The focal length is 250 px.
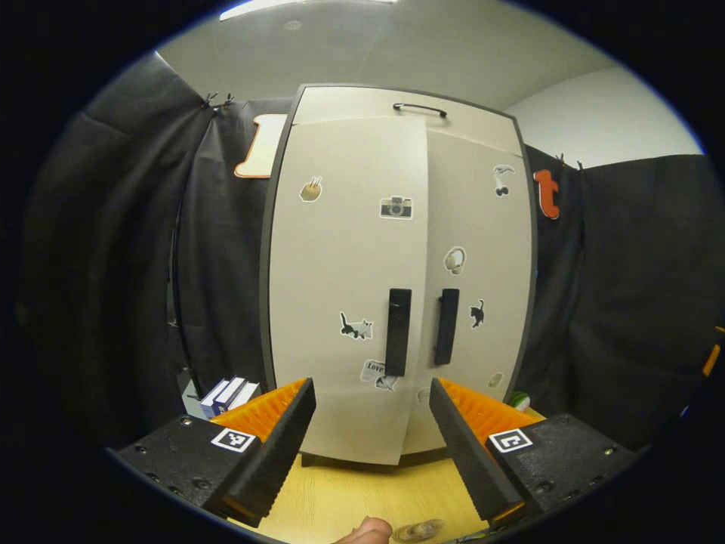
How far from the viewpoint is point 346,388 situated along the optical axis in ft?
1.194

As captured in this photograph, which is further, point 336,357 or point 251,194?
point 251,194

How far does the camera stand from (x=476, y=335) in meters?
0.382

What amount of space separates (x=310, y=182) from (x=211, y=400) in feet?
1.918

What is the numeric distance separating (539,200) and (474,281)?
0.753 meters

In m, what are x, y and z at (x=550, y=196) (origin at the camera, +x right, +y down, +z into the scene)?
(0.797, -0.377, 0.755)

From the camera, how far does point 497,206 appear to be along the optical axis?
379 millimetres

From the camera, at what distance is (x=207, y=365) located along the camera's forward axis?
0.671 meters

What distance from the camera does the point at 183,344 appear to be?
638mm

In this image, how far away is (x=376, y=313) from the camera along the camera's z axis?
14.08 inches

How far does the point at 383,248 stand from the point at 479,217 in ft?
0.623

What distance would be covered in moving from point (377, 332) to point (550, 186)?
1.031 meters

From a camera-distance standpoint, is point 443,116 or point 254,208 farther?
point 254,208

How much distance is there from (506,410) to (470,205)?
0.380 meters

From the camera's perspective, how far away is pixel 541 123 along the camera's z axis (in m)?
1.223

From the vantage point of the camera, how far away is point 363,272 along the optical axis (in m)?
0.357

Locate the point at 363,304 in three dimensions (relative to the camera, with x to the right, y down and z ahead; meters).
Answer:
(0.002, 0.055, 0.360)

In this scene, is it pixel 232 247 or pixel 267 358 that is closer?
pixel 267 358

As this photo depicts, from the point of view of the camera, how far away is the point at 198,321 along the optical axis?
0.663m

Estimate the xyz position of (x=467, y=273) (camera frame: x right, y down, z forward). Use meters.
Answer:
(0.176, 0.003, 0.376)

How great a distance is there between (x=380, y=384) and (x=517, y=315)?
296 mm
